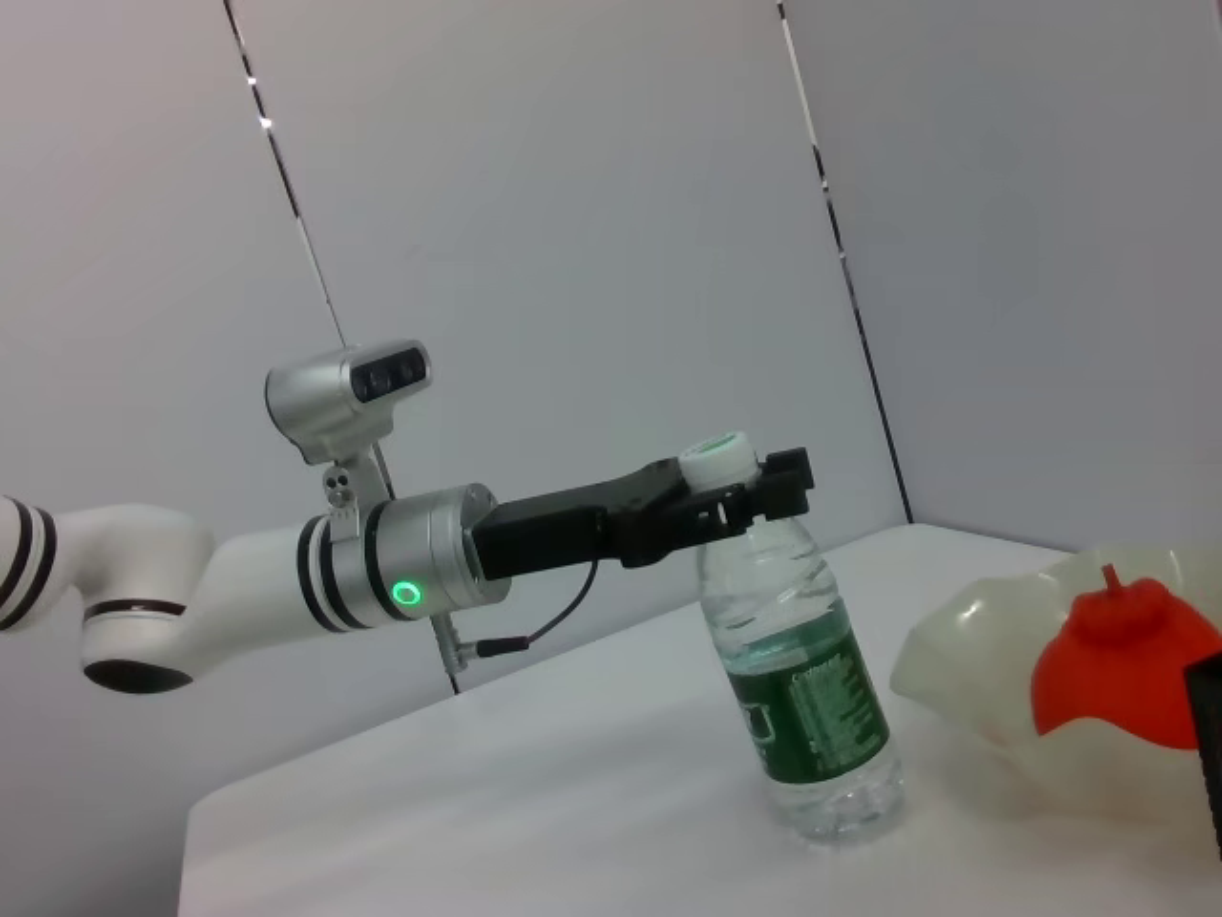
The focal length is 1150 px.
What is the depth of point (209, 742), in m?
0.82
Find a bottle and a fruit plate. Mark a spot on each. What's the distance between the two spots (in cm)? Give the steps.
Bottle: at (770, 597), depth ~ 49.1 cm
Fruit plate: at (969, 658), depth ~ 57.4 cm
Gap in the image plane ~ 11.5 cm
Depth gap = 57.4 - 49.1 = 8.3 cm
Straight-line distance = sqrt(gap in the image plane**2 + depth gap**2) = sqrt(11.5**2 + 8.3**2) = 14.2 cm
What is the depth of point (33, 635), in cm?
77.9
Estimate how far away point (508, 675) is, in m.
0.88
